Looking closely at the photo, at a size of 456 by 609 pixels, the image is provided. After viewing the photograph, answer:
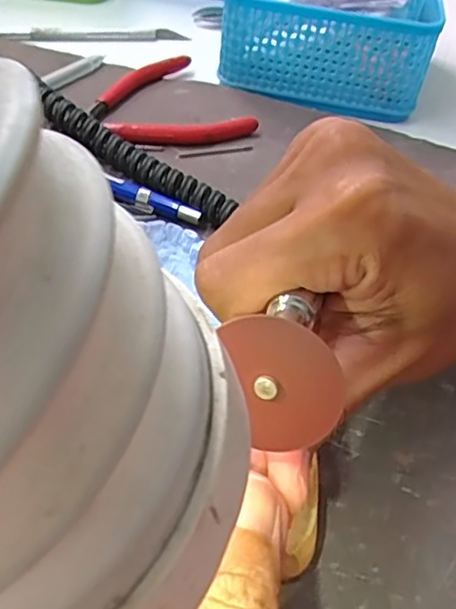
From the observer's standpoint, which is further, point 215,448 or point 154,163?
point 154,163

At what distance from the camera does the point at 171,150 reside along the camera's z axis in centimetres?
33.5

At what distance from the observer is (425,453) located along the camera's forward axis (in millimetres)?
223

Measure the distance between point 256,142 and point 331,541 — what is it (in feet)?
0.73

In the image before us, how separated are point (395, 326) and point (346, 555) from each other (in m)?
0.07

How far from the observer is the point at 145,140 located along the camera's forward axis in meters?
0.33

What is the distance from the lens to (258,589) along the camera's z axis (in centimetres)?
12.5

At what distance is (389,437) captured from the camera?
0.740 feet

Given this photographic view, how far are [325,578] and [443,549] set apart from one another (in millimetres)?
39

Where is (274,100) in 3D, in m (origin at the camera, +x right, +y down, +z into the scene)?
(0.029, -0.127, 0.381)

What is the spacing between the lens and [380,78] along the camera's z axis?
0.36 metres

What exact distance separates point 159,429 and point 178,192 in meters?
0.24

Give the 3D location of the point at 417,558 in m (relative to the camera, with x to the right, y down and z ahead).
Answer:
(0.057, 0.075, 0.198)

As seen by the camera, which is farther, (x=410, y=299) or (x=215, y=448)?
(x=410, y=299)

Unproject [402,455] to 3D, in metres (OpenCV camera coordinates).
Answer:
(0.059, 0.050, 0.221)

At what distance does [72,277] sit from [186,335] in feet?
0.09

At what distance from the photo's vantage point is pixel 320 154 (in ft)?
0.57

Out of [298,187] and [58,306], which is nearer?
[58,306]

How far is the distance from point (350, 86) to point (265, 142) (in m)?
0.07

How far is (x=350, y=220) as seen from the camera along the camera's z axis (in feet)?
0.52

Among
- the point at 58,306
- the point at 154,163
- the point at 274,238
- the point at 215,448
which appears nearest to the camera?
the point at 58,306

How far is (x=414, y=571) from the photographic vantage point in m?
0.20

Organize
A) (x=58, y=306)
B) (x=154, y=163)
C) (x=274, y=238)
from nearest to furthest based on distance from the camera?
(x=58, y=306) → (x=274, y=238) → (x=154, y=163)
